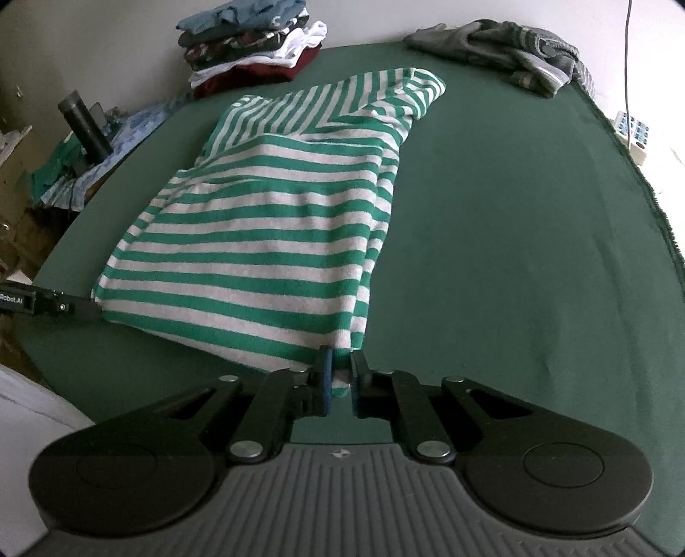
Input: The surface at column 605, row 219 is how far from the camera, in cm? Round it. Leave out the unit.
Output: 20
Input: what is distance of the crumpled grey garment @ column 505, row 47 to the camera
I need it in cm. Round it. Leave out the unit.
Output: 36
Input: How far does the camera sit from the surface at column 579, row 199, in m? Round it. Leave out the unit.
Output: 0.22
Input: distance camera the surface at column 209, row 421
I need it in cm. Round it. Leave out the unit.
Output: 6
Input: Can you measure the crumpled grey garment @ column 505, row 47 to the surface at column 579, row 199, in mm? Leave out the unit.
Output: 344
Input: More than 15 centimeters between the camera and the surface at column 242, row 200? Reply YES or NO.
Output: YES
